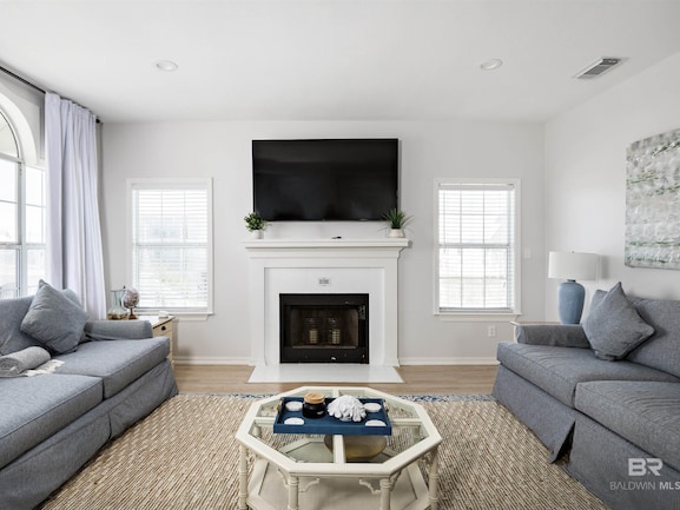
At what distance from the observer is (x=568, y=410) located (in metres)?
2.30

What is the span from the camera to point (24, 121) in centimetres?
317

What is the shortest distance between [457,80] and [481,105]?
0.68 meters

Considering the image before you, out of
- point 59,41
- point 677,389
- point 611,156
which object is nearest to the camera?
point 677,389

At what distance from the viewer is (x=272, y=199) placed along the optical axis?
13.4ft

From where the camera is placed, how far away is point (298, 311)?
13.9ft

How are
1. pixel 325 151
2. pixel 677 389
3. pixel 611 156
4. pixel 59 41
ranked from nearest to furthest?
pixel 677 389 < pixel 59 41 < pixel 611 156 < pixel 325 151

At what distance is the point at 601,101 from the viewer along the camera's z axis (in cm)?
345

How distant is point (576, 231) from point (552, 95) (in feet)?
4.21

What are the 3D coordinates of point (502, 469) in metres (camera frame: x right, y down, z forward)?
(0.93, 1.22, 2.22)

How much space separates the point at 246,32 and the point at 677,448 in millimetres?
3069

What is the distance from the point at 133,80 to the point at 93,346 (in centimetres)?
214

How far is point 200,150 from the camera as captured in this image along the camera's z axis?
13.6ft

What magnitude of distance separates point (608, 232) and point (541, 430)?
1.88 metres

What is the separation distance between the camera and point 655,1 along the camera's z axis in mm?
2187

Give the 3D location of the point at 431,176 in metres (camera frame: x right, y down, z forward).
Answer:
(1.00, -0.86, 4.23)

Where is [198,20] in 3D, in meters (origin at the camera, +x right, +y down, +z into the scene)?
(-0.85, -1.41, 2.29)

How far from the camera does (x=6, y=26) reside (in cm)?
232

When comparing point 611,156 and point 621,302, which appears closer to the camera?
point 621,302

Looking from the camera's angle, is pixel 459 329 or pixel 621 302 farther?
pixel 459 329

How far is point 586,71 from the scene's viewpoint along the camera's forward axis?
2.99 m

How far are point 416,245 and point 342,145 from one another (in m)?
1.35

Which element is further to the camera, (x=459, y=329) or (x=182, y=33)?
(x=459, y=329)
